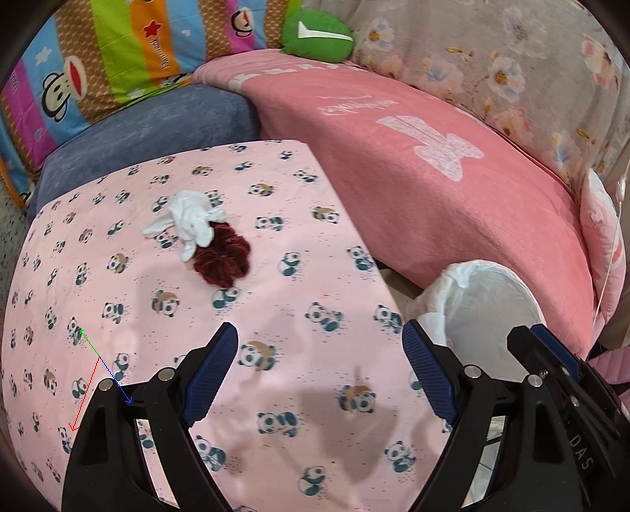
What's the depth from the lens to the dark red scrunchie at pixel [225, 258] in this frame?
0.232 metres

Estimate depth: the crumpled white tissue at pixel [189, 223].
0.227 metres

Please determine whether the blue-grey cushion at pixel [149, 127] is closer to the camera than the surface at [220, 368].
no

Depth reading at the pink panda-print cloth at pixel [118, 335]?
0.181 metres

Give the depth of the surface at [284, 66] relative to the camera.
0.655 metres

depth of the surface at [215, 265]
0.227 metres

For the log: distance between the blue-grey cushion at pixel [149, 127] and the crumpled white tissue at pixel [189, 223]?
0.499 metres

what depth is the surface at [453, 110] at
0.659 metres

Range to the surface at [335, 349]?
0.218 metres

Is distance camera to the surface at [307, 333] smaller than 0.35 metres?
yes

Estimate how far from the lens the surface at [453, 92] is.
0.691 metres

